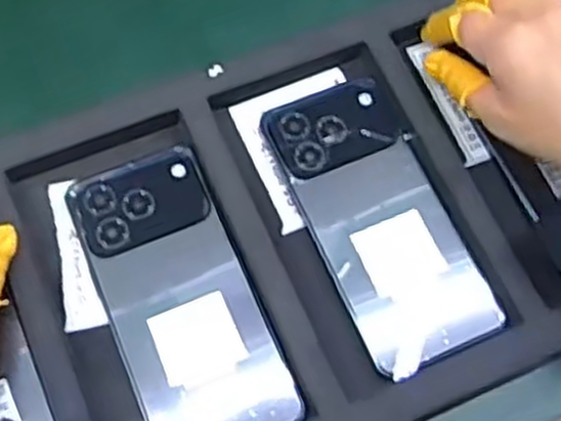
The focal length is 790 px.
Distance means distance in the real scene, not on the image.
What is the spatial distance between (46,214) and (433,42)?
243mm

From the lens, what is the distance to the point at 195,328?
15.88 inches

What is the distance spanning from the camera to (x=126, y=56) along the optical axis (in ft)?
1.580

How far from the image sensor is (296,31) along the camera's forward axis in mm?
466

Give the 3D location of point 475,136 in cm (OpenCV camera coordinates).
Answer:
(11.2, -4.3, 45.9)

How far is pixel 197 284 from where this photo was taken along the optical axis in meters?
0.410

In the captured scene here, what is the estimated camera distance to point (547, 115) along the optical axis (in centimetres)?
39.6

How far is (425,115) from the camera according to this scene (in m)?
0.444

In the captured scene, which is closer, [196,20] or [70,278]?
[70,278]

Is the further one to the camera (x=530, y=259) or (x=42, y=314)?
(x=530, y=259)

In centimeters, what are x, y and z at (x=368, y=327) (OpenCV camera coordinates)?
(4.5, 6.0, 41.3)

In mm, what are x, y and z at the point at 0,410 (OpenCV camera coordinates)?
(-135, 96, 381)

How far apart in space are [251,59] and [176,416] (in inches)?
7.82

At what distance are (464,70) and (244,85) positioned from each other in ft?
0.400

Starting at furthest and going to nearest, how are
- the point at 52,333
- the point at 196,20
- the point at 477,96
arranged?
the point at 196,20 > the point at 477,96 > the point at 52,333

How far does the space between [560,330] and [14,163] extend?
11.57 inches

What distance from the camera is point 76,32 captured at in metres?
0.493

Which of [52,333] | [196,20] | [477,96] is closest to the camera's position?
[52,333]

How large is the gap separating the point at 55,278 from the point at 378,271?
170 mm

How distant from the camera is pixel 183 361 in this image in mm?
397

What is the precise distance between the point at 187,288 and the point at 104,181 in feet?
0.242

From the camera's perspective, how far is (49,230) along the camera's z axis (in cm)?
42.0
